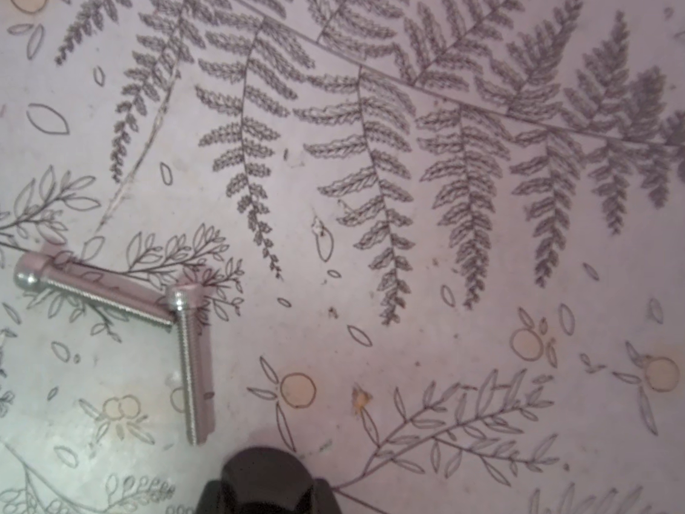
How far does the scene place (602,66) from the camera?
0.11 m

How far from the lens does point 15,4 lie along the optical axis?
0.279 ft

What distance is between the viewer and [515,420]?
0.11 metres

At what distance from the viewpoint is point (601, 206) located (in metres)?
0.11

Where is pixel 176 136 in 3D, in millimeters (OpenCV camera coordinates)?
(-40, -27, 92)

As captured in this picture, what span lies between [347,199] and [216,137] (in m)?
0.03

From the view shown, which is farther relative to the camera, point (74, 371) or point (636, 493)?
point (636, 493)

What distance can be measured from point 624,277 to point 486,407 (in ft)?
0.15

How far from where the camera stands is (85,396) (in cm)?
8.8

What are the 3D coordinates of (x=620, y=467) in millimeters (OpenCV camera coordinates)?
(67, 49, 113)

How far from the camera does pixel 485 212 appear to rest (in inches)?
4.20

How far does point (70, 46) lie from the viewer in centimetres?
8.8

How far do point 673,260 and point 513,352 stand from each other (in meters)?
0.04

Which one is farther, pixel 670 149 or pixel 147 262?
pixel 670 149

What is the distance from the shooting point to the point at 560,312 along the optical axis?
0.362 ft

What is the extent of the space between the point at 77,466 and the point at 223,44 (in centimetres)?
10.1

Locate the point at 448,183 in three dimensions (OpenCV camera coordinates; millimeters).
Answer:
(24, -16, 105)

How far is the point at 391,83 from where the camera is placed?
10.2 cm

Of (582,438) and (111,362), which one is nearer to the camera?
(111,362)

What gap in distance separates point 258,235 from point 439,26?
6.3cm
